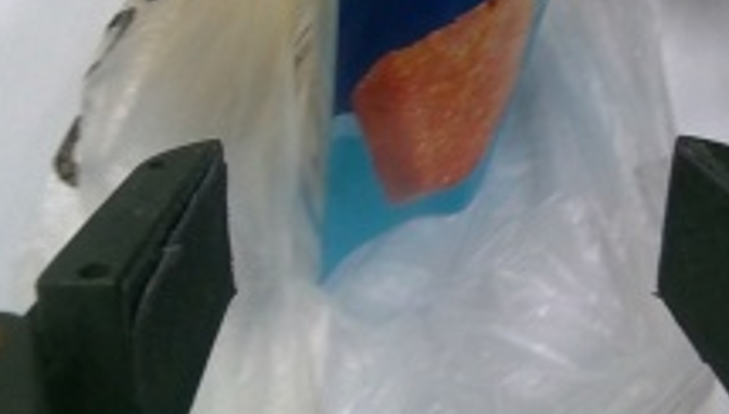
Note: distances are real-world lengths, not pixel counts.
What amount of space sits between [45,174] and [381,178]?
13.6 cm

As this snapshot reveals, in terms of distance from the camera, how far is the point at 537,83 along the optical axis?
318mm

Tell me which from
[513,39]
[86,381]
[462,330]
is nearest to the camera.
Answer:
[86,381]

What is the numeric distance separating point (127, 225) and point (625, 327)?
0.734ft

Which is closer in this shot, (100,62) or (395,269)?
(100,62)

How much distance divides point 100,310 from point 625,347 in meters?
0.227

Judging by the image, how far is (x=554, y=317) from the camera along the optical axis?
26.4cm

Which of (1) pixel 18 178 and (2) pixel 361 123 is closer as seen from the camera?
(2) pixel 361 123

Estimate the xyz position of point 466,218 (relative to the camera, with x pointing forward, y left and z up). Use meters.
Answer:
(0.278, -0.038, -0.004)

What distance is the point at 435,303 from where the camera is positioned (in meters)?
0.261

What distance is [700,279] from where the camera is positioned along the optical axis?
0.091 m

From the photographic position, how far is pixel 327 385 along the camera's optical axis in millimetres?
246

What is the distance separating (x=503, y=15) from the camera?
204mm

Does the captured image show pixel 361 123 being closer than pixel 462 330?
Yes

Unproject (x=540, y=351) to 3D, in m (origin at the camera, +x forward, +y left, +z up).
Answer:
(0.258, -0.061, -0.049)

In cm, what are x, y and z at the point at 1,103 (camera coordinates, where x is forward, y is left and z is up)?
(29.6, 14.6, 4.2)

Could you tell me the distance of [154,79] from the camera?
18.9 cm

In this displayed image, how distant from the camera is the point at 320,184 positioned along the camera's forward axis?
22.0cm

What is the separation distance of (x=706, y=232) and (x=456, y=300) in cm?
17.7

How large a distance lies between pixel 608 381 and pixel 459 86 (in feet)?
0.384

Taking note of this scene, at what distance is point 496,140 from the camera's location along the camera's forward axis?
0.297 m

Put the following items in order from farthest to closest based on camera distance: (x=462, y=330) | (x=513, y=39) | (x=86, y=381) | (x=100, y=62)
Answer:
(x=462, y=330)
(x=513, y=39)
(x=100, y=62)
(x=86, y=381)

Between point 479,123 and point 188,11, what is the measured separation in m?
0.099
